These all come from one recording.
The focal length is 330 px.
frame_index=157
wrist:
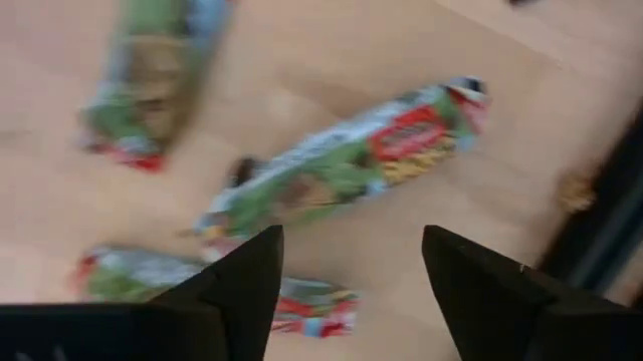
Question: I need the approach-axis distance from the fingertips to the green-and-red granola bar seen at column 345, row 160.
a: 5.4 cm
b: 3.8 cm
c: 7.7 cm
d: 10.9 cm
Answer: b

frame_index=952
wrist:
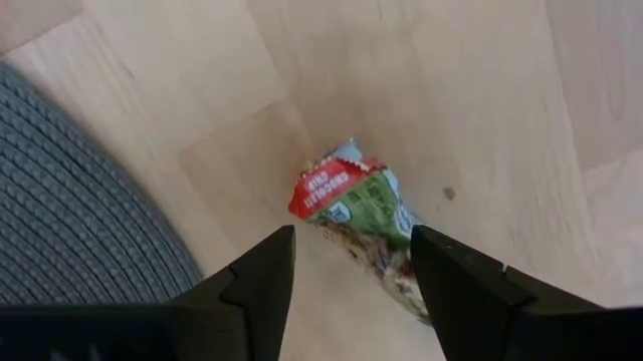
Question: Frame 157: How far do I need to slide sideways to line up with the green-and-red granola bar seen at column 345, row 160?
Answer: 0.1 cm to the left

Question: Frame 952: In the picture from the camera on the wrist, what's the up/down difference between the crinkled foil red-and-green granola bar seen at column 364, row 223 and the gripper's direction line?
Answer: 0.5 cm up

